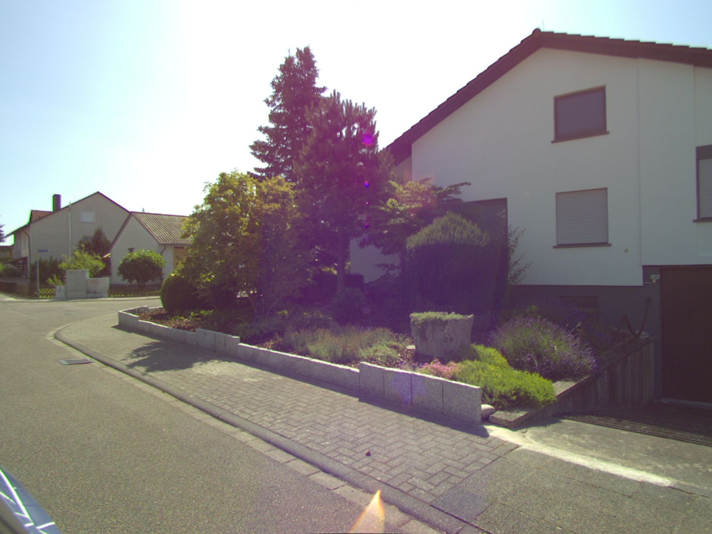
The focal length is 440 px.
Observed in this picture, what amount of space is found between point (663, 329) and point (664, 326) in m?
0.14

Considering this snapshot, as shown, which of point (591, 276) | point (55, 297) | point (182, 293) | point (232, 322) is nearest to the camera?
point (232, 322)

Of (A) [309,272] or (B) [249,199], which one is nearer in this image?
(B) [249,199]

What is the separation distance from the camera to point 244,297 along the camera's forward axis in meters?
12.1

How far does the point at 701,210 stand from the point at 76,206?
178 ft

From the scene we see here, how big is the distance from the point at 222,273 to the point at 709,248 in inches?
426

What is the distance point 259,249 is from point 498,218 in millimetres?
6961

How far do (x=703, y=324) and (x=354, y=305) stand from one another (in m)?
8.10

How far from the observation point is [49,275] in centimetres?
3861

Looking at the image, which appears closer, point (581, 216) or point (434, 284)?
point (434, 284)

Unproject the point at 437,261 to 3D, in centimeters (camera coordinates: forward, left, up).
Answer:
(849, -156, 9)

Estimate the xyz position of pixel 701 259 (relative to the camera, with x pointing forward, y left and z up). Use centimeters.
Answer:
(988, -776, 16)

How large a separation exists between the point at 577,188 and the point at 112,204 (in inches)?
2030

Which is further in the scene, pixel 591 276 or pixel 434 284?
pixel 591 276

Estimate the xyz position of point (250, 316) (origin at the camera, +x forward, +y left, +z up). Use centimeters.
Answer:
(1059, 250, -114)

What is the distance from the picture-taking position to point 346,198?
472 inches

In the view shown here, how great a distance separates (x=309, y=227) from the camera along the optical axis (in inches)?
439

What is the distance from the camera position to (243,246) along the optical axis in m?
10.2

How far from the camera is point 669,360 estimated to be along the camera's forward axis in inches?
416

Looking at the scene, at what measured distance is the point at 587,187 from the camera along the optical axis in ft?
37.0

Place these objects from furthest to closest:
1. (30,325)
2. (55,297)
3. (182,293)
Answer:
(55,297), (30,325), (182,293)

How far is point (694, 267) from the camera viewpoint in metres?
10.3

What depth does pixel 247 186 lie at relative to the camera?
10603 millimetres
